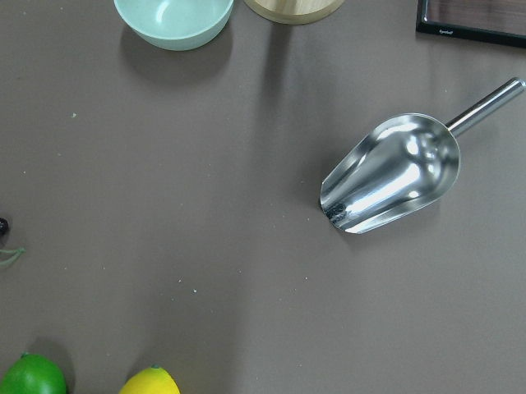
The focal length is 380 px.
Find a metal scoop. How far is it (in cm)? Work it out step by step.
Location: (394, 174)
Edge pixels: (409, 113), (444, 192)
Size in pixels = sqrt((444 - 409)^2 + (192 - 113)^2) = 86 px
Real size ≈ 8.9 cm
Distance from the camera = focal length * real size / size in pixels = 380 * 8.9 / 86 = 39.3 cm
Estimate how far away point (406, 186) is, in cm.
39.8
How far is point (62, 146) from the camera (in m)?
0.434
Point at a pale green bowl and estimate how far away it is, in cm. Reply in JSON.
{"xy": [173, 20], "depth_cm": 46.3}
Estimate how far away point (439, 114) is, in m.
0.439
